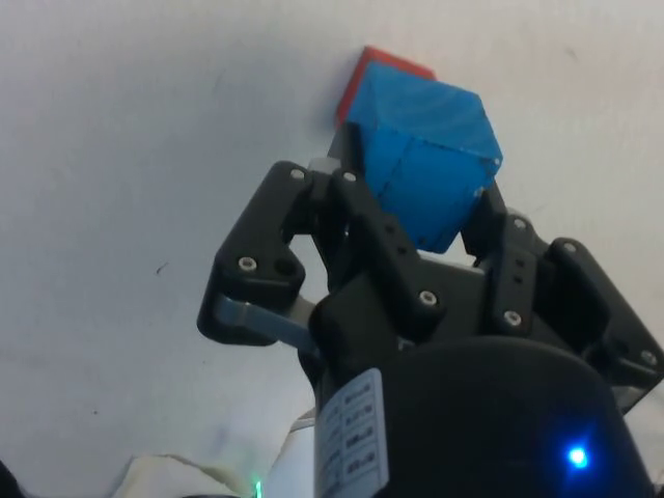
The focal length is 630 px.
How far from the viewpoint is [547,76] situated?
0.422m

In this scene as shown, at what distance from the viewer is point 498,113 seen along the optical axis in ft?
1.436

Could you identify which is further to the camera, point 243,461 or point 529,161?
point 243,461

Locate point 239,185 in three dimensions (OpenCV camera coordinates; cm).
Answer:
(-6.9, -5.4, 45.6)

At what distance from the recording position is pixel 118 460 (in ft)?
2.244

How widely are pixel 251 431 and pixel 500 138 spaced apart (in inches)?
15.46

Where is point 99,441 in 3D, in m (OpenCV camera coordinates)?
(-0.243, 0.187, 0.657)

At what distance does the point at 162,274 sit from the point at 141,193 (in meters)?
0.081

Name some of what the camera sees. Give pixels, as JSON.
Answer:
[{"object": "red cube", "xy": [380, 57]}]

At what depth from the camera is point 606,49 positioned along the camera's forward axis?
16.27 inches

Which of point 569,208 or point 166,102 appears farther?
point 569,208

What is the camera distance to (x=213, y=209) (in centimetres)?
46.8

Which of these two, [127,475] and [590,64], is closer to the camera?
[590,64]

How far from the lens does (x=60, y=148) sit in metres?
0.423

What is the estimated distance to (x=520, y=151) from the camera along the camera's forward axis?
461 mm

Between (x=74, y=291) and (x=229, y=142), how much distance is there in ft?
0.627

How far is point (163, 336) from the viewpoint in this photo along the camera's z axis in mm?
557

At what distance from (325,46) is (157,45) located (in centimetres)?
10.1
